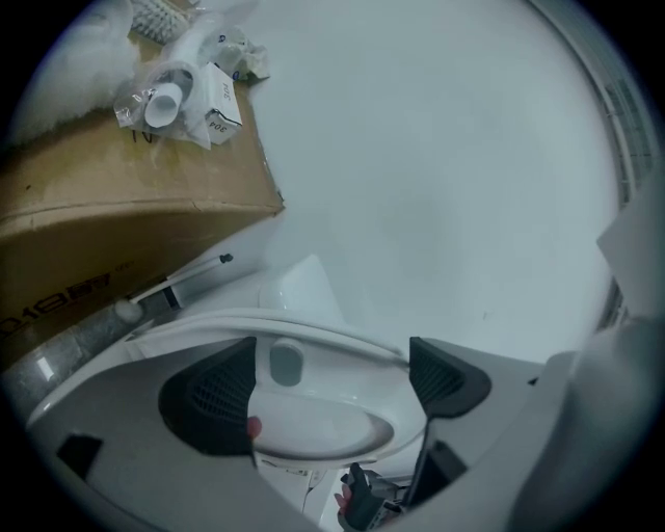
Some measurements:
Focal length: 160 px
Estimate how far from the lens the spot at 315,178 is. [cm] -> ~27.1 centimeters
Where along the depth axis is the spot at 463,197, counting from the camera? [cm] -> ~24.5 centimeters
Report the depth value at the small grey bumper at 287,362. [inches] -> ~3.3 inches
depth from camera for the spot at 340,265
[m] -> ~0.311 meters
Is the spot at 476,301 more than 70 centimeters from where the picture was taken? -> no
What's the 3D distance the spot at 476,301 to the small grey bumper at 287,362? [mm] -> ~428 millimeters
